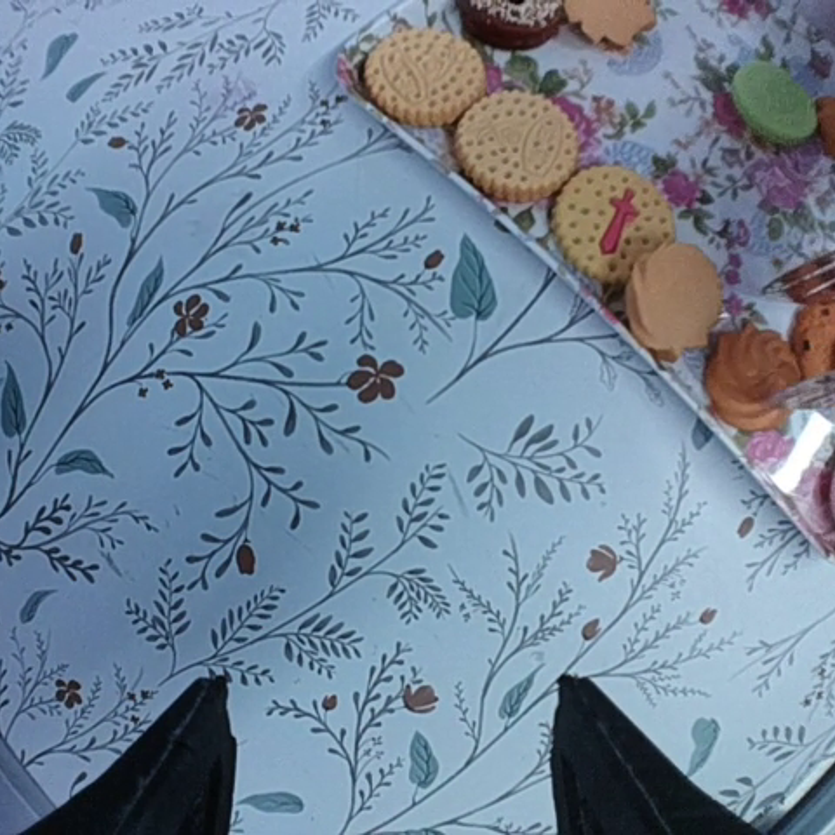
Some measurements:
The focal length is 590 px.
Report the horizontal and vertical correction that brings the gripper in line with the cookies. Answer: Right 4.7 cm, up 8.9 cm
How far in front of the tool tip does the cookies sit along the approach axis, ignoring sideways offset? Answer: 16.4 cm
